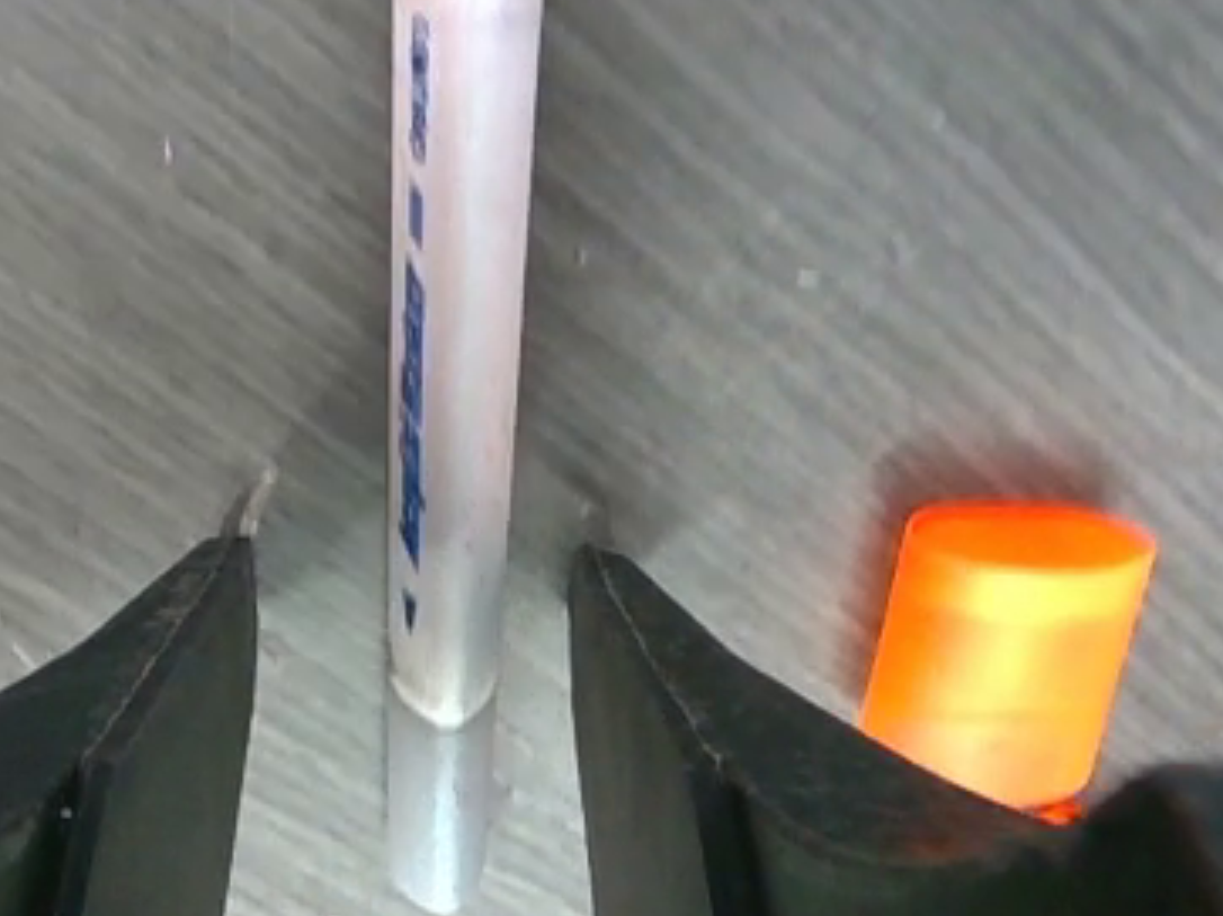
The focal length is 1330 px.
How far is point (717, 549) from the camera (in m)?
0.150
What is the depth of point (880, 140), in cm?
12.8
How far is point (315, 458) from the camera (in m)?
0.144
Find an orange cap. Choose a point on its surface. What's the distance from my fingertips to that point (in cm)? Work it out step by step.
Where the fingertips would meet: at (407, 568), depth ~ 14.9 cm
Orange cap: at (1015, 596), depth ~ 13.6 cm
Forward = object depth - fingertip depth = 13.6 - 14.9 = -1.3 cm
Right of the fingertips ~ 6.3 cm
Down from the fingertips ~ 0.1 cm
Distance = sqrt(forward**2 + right**2 + down**2) = sqrt((-1.3)**2 + 6.3**2 + 0.1**2) = 6.4 cm
